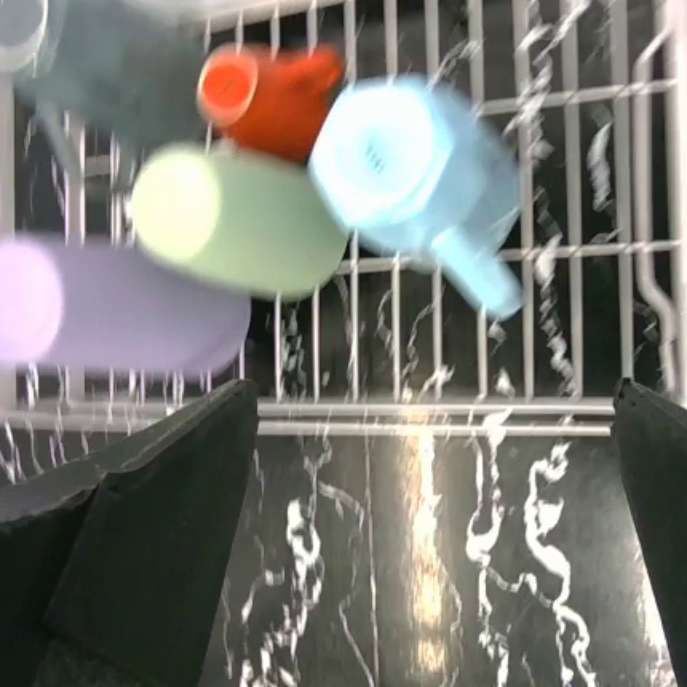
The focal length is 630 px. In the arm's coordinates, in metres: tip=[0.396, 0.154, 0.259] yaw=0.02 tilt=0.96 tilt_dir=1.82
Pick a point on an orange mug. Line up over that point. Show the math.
Orange mug: at (262, 99)
Where the gripper would land: (562, 366)
Error right in the image ≈ -0.145 m
Error up in the image ≈ 0.148 m
Image right, in the arm's axes = (cos(yaw), sin(yaw)) = (cos(0.02), sin(0.02)) = (1.000, 0.020)
Image up, in the arm's axes = (-sin(yaw), cos(yaw)) = (-0.020, 1.000)
Move = error right · image right + error up · image up = -0.145 · (1.000, 0.020) + 0.148 · (-0.020, 1.000) = (-0.148, 0.145) m
New position = tip + move = (0.396, 0.154) + (-0.148, 0.145) = (0.248, 0.299) m
Length of the move = √((-0.148)² + 0.145²) = 0.207 m
Already lined up (within 0.02 m)? 0.207 ≥ 0.02, so no
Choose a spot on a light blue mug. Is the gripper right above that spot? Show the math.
Light blue mug: at (411, 171)
Where the gripper would land: (562, 366)
Error right in the image ≈ -0.037 m
Error up in the image ≈ 0.082 m
Image right, in the arm's axes = (cos(yaw), sin(yaw)) = (cos(0.02), sin(0.02)) = (1.000, 0.020)
Image up, in the arm's axes = (-sin(yaw), cos(yaw)) = (-0.020, 1.000)
Move = error right · image right + error up · image up = -0.037 · (1.000, 0.020) + 0.082 · (-0.020, 1.000) = (-0.039, 0.081) m
New position = tip + move = (0.396, 0.154) + (-0.039, 0.081) = (0.357, 0.235) m
Length of the move = √((-0.039)² + 0.081²) = 0.090 m
Lined up (within 0.02 m)? 0.090 ≥ 0.02, so no
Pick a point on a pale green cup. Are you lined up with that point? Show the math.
Pale green cup: at (234, 219)
Where the gripper would land: (562, 366)
Error right in the image ≈ -0.131 m
Error up in the image ≈ 0.073 m
Image right, in the arm's axes = (cos(yaw), sin(yaw)) = (cos(0.02), sin(0.02)) = (1.000, 0.020)
Image up, in the arm's axes = (-sin(yaw), cos(yaw)) = (-0.020, 1.000)
Move = error right · image right + error up · image up = -0.131 · (1.000, 0.020) + 0.073 · (-0.020, 1.000) = (-0.132, 0.070) m
New position = tip + move = (0.396, 0.154) + (-0.132, 0.070) = (0.264, 0.224) m
Length of the move = √((-0.132)² + 0.070²) = 0.149 m
Lined up (within 0.02 m)? 0.149 ≥ 0.02, so no
